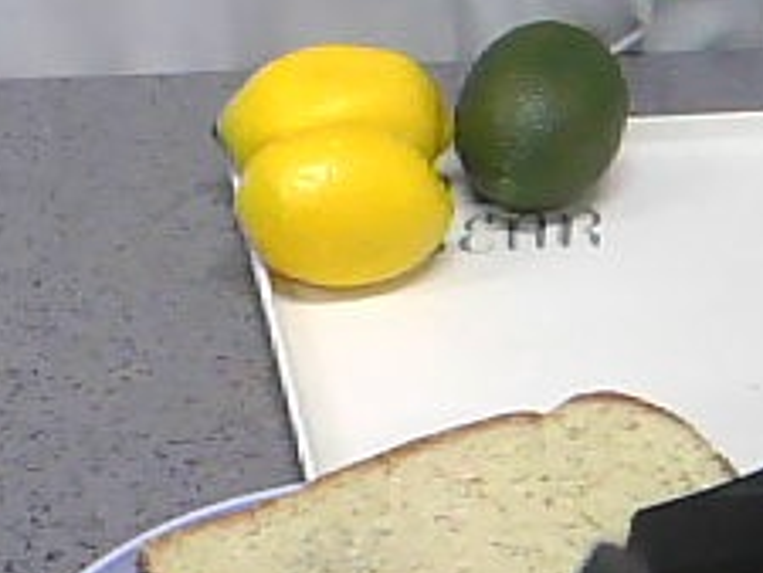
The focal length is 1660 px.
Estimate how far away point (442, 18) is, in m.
0.789
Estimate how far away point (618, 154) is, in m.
0.703
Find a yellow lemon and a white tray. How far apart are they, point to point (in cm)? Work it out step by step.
Yellow lemon: at (347, 205), depth ≈ 57.7 cm
White tray: at (737, 279), depth ≈ 61.7 cm
Difference in the image plane ≈ 14.9 cm
Depth difference = 61.7 − 57.7 = 4.0 cm
Straight-line distance = √(difference in the image plane² + depth difference²) = √(14.9² + 4.0²) = 15.4 cm
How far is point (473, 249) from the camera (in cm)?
63.4
